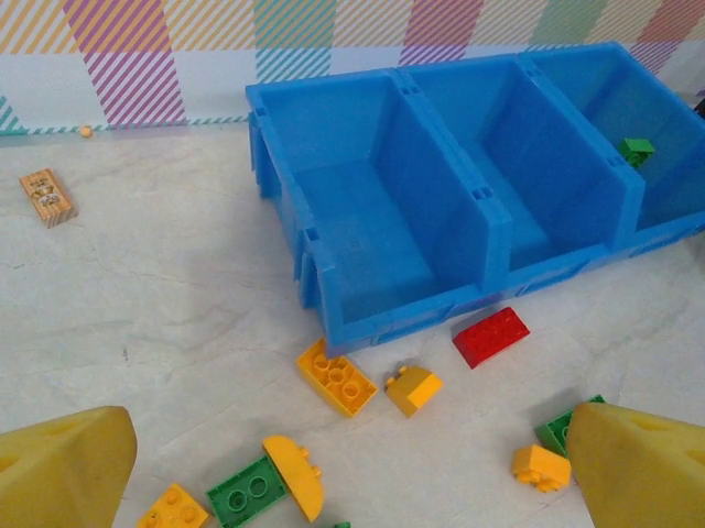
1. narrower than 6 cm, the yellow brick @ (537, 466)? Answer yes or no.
Yes.
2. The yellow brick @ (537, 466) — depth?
32.4 cm.
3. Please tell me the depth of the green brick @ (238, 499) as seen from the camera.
30.1 cm.
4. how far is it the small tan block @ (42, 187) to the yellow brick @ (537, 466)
50.3 cm.
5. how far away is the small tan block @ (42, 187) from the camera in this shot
41.5 cm.
